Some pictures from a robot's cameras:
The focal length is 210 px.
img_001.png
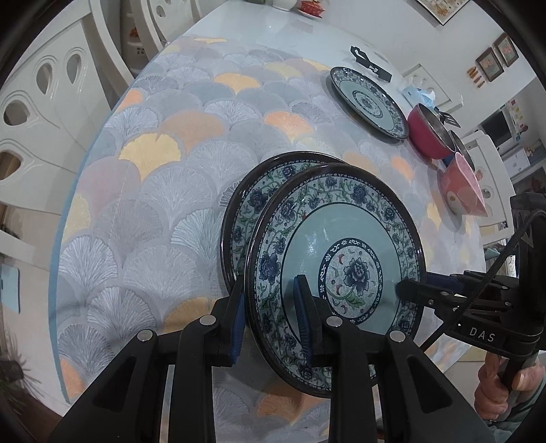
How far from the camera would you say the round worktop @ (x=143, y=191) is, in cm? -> It's roughly 13.7 centimetres from the lens.
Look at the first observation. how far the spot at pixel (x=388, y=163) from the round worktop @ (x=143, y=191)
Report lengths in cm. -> Approximately 28.9 centimetres.
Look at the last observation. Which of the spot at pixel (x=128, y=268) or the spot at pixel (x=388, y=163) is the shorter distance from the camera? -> That's the spot at pixel (x=128, y=268).
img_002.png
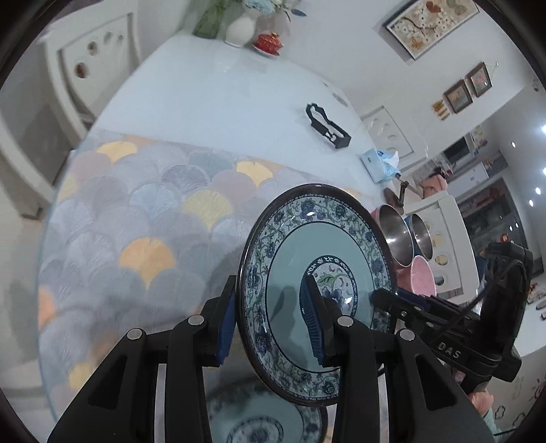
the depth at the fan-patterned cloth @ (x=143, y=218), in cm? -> That's 18.7 centimetres.
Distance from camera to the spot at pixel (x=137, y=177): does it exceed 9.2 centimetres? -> yes
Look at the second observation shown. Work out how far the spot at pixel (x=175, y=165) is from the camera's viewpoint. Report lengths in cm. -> Close to 22.8 centimetres.
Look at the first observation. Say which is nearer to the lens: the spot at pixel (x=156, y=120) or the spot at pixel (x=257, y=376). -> Closer: the spot at pixel (x=257, y=376)
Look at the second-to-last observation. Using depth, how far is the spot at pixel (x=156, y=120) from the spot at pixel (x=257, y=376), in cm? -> Roughly 22.9 centimetres.
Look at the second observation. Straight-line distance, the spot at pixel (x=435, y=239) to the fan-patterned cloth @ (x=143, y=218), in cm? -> It comes to 73.2 centimetres.
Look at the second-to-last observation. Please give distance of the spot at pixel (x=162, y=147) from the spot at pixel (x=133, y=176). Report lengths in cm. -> The distance is about 3.5 centimetres.
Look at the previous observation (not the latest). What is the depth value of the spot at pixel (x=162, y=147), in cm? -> Close to 15.0 centimetres.
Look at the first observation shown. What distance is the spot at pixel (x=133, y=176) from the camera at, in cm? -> Somewhere near 13.6 centimetres.
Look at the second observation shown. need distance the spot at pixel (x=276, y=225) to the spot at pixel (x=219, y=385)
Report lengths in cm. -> That's roughly 16.3 centimetres.
